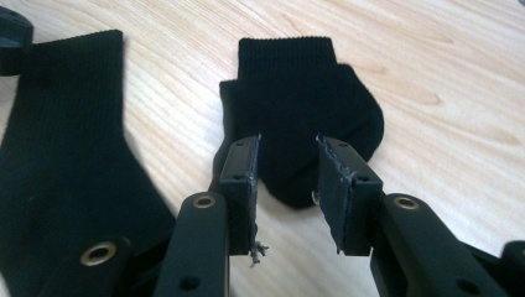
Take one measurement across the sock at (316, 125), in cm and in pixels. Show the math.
Physical span ≈ 10.9 cm
Opposite edges: (226, 81), (372, 153)
Span in the image = √((372 - 226)² + (153 - 81)²) = 163 px
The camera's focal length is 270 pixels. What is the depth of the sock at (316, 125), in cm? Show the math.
Distance from the camera = focal length × physical span / span in the image = 270 × 10.9 / 163 = 18.1 cm
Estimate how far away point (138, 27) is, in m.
0.224
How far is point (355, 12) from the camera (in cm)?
23.2
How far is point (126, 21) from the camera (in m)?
0.228
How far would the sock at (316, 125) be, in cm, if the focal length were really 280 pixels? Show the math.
Distance from the camera = focal length × physical span / span in the image = 280 × 10.9 / 163 = 18.7 cm
